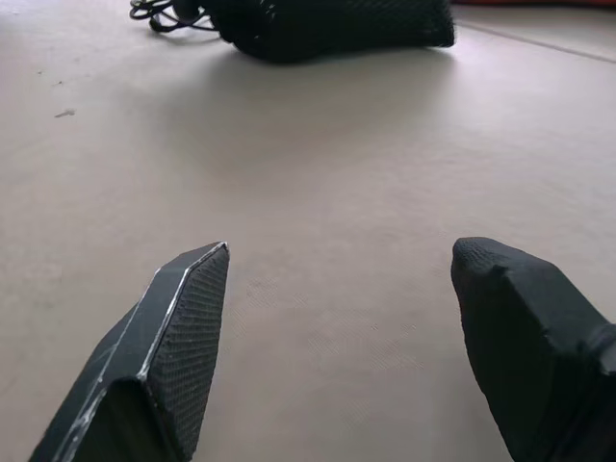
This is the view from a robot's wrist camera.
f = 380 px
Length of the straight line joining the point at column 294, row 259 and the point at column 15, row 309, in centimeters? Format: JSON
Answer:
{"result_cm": 8.7}
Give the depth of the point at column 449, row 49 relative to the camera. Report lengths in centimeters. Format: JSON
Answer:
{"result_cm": 25.3}
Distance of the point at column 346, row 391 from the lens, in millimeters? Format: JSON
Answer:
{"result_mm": 91}
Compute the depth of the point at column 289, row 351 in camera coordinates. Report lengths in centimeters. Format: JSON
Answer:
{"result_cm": 10.0}
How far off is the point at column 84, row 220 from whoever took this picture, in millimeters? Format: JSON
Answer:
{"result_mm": 142}
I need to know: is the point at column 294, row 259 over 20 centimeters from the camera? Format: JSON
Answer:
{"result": false}
